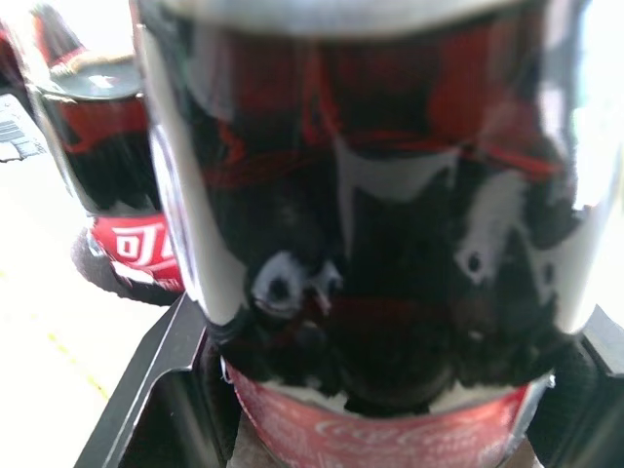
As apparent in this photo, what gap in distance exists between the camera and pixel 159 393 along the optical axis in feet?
0.191

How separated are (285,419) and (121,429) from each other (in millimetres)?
24

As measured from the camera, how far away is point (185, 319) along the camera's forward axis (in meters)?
0.069

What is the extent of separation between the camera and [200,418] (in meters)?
0.063

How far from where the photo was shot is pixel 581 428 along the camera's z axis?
0.059 metres

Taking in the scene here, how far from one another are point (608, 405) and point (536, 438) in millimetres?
15

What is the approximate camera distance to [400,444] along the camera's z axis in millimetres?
56

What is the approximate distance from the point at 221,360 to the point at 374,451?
0.028 m

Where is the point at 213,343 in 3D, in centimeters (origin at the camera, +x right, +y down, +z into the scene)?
(-1.6, 1.8, 6.4)

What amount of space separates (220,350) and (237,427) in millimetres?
20

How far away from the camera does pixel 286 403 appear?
57mm

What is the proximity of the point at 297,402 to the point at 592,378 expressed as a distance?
1.77 inches

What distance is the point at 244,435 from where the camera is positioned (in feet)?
0.245

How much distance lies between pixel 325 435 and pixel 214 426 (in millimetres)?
20

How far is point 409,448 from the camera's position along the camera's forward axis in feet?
0.186

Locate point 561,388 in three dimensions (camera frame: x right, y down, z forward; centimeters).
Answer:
(4.1, 2.5, 6.2)

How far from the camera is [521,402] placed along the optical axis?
0.198ft

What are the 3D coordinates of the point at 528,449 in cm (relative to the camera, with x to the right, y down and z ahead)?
(4.0, 3.9, 6.8)
